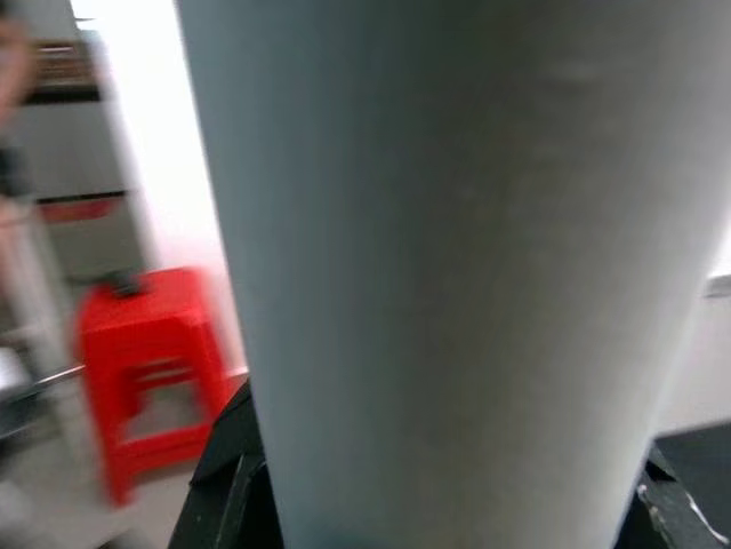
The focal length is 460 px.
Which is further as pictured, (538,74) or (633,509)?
(633,509)

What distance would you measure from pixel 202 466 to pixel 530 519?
0.046 m

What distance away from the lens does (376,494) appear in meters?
0.060

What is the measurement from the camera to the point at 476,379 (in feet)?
0.168

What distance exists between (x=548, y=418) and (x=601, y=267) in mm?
19

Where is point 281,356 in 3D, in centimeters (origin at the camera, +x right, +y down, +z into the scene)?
(-1.1, 1.1, 5.8)

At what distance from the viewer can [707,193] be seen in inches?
1.91

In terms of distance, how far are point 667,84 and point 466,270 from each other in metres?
0.027

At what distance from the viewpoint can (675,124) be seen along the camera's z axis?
0.046 metres

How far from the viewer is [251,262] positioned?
0.056 metres

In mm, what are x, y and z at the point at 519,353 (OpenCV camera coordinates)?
(17, 9, 50)

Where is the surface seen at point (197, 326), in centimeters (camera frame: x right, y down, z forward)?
(-33.7, 11.4, 92.3)

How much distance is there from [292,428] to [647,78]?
0.057 metres

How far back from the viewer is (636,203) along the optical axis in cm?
4.7

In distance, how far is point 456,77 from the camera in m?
0.044

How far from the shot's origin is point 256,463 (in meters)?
0.066

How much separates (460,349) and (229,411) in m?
0.047

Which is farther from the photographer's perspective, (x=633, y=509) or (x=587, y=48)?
(x=633, y=509)

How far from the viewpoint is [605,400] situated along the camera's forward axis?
5.4cm

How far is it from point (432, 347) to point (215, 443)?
0.133 ft
